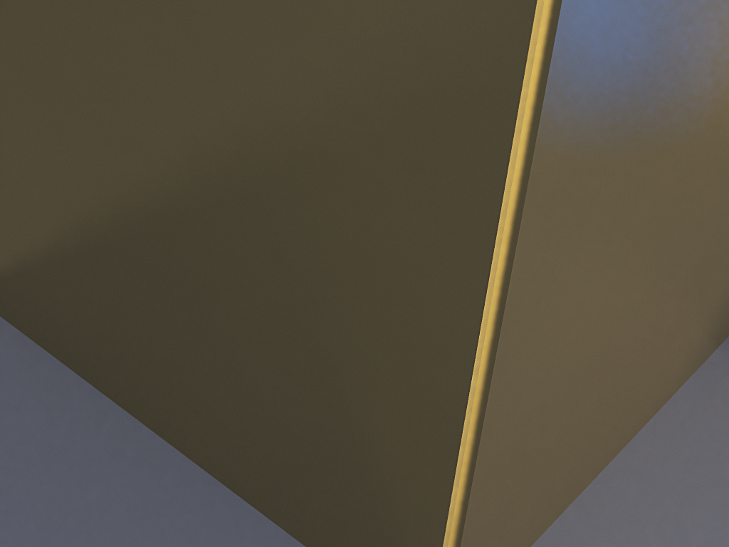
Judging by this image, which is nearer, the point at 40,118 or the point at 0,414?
the point at 40,118

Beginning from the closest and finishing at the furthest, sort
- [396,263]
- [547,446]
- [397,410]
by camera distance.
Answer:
[396,263] → [397,410] → [547,446]

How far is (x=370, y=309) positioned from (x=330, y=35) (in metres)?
0.101

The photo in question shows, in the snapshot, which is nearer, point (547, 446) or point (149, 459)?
point (547, 446)

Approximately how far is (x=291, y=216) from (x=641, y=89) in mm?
120

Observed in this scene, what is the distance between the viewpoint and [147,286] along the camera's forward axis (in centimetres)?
62.7

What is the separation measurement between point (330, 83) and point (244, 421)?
188 millimetres

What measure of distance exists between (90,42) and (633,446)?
11.46 inches

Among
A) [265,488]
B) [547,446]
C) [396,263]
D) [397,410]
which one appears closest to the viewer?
[396,263]

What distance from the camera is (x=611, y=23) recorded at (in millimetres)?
447

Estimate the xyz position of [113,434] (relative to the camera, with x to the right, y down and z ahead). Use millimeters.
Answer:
(-103, 67, 689)

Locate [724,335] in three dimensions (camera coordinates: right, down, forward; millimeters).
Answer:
(160, 28, 741)

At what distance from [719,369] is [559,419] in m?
0.157

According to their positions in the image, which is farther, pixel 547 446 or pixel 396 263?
pixel 547 446

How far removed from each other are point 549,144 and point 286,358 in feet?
0.547

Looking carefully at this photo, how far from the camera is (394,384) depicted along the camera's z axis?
0.552 m

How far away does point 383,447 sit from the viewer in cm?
57.8

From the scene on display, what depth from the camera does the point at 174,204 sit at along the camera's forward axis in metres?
0.582

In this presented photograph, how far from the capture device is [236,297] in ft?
1.929

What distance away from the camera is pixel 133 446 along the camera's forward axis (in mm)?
686

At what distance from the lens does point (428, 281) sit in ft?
1.667

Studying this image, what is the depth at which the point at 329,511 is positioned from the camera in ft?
2.063

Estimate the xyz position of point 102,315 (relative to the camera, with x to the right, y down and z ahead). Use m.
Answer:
(-0.104, 0.017, 0.665)
